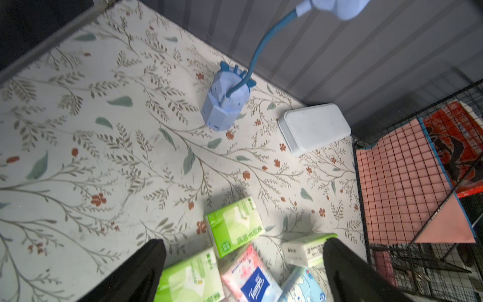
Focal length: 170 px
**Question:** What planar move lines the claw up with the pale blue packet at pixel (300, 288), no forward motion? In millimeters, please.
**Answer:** right: 82; down: 174

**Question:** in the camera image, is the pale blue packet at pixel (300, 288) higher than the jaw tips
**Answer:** no

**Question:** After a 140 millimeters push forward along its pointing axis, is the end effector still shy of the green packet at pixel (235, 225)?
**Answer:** no

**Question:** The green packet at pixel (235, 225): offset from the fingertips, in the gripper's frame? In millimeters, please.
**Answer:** left: 7; down: 98; forward: 98

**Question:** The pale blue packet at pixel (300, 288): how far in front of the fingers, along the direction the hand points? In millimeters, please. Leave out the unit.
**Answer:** 65

